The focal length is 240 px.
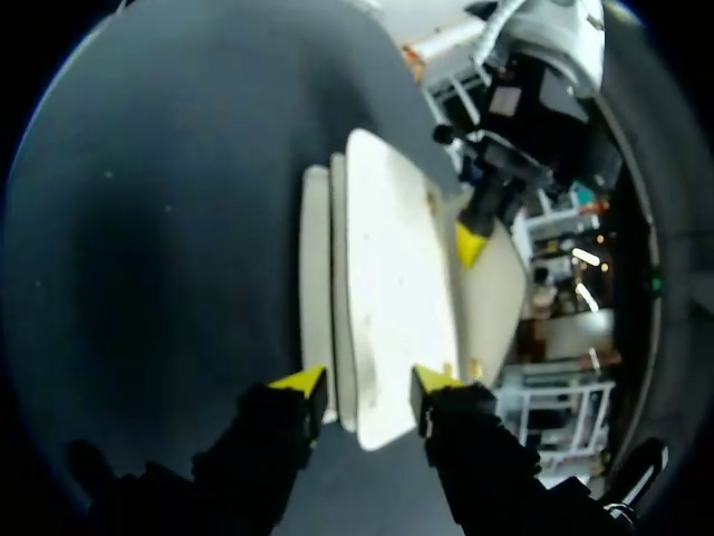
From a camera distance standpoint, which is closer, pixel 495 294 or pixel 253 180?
pixel 253 180

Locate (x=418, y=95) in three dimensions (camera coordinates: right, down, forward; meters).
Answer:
(0.123, -0.442, 0.442)

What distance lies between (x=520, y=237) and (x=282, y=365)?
1.70 metres

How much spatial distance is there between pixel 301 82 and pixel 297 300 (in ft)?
0.76

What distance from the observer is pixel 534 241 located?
2.35 meters

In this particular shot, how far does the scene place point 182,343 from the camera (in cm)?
9.6

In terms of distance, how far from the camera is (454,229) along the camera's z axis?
223 millimetres

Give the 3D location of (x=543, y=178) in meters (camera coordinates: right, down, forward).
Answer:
(0.142, -0.081, 0.141)

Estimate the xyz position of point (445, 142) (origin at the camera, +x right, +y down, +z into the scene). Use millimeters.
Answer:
(52, -91, 135)

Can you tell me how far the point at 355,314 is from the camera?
12.0 centimetres

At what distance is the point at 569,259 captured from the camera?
2.64 metres

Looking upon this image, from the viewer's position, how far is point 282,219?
0.513 ft

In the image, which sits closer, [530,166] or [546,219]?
[530,166]

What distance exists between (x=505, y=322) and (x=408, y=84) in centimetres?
55.0

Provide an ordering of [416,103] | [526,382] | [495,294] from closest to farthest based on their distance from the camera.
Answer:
[495,294] → [416,103] → [526,382]

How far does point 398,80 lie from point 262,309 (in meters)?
0.52

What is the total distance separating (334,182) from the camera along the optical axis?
16.6 centimetres

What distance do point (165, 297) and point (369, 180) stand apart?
0.462ft

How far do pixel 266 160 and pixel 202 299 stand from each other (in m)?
0.11

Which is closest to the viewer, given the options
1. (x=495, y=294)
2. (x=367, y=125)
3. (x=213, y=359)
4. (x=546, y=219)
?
(x=213, y=359)

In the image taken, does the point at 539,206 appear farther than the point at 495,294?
Yes

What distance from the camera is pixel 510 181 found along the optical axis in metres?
0.16

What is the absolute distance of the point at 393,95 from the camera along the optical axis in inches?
13.16
